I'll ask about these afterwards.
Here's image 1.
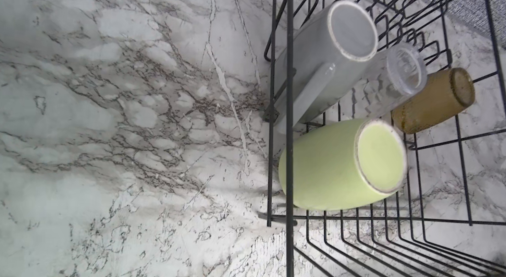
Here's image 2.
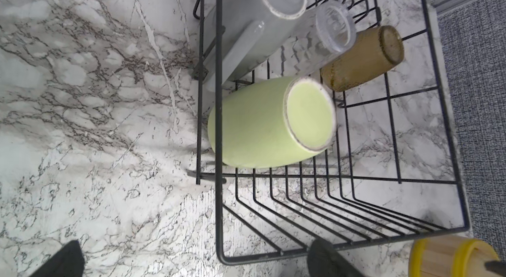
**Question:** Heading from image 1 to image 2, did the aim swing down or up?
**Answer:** Down

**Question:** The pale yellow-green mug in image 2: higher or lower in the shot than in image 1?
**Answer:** Higher

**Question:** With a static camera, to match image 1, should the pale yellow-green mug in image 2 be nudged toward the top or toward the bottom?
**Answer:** Toward the bottom

